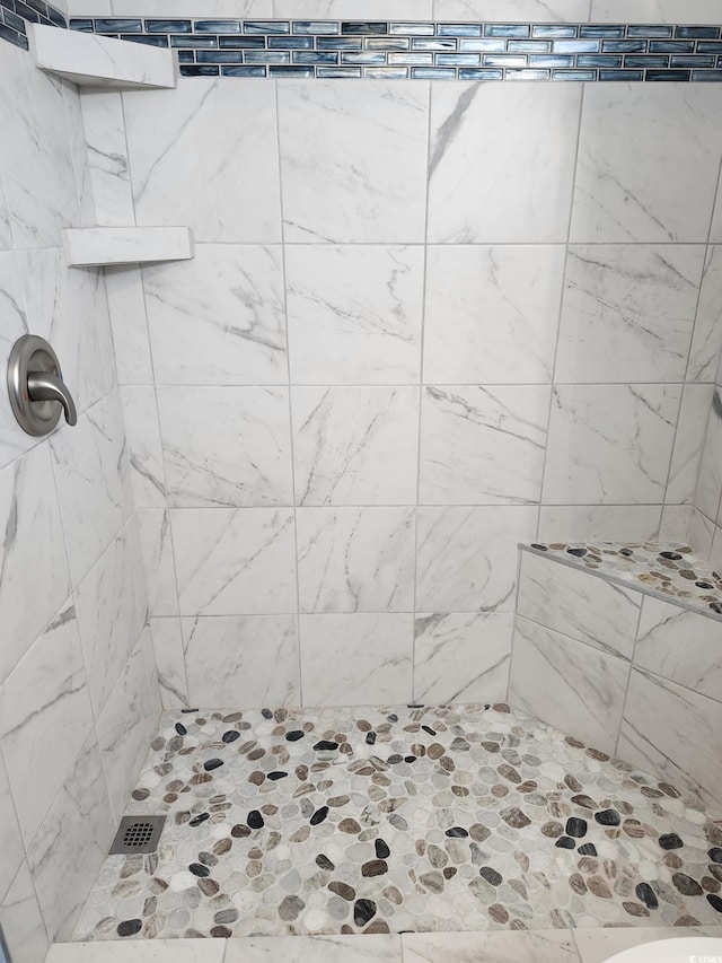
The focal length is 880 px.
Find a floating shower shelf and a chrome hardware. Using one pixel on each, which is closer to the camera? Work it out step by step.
Floating shower shelf: at (100, 59), depth ≈ 158.8 cm
Chrome hardware: at (37, 386), depth ≈ 142.4 cm
Comparison: 142.4 < 158.8
Closer: chrome hardware
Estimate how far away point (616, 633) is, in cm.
192.9
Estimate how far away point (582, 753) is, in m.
2.014
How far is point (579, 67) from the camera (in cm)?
170.9
